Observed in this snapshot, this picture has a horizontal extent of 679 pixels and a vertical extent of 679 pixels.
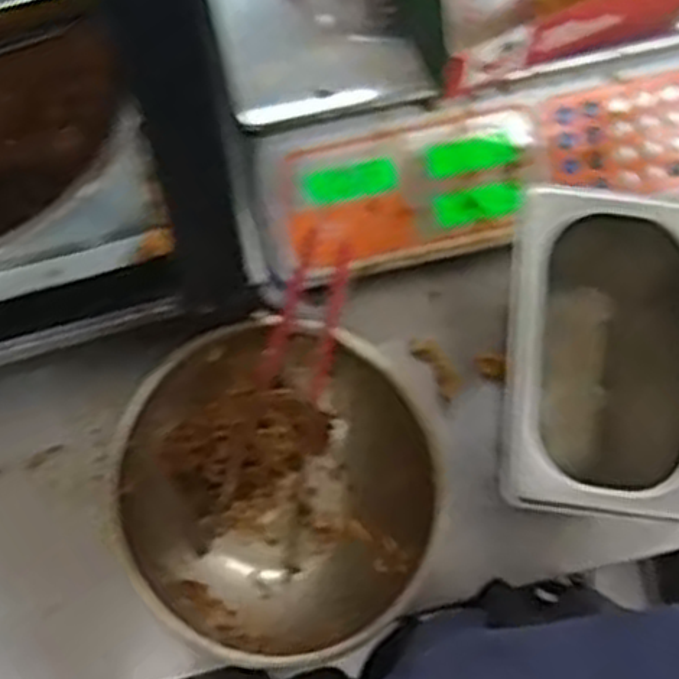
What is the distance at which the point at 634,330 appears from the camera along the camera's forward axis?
0.708 meters

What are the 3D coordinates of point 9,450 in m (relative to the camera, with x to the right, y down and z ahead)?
(-0.220, 0.073, 0.700)

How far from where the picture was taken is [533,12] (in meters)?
0.617

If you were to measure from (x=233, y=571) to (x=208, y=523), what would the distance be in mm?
33

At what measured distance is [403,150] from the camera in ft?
2.171

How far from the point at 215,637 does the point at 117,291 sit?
206 mm

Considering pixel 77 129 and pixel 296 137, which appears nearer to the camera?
pixel 77 129

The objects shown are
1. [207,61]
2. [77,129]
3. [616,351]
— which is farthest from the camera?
[616,351]

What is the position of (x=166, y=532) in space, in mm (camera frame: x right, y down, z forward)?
(-107, 118, 657)

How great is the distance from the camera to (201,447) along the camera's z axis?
0.688 meters

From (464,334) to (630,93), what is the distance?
20.0 centimetres

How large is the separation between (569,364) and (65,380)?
334 millimetres

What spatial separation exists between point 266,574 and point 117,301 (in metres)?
0.207

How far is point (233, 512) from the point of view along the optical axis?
68.6 centimetres

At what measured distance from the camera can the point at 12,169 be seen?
57.0cm

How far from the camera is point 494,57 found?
24.05 inches

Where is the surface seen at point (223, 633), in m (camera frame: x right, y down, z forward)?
(-0.068, 0.168, 0.622)

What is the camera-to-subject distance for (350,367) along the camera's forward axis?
686mm

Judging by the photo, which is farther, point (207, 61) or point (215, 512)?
point (215, 512)

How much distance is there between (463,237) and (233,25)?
202mm

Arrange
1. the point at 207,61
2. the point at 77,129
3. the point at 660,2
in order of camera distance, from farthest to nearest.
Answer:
the point at 660,2 > the point at 77,129 > the point at 207,61

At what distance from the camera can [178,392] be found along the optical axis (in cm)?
64.5
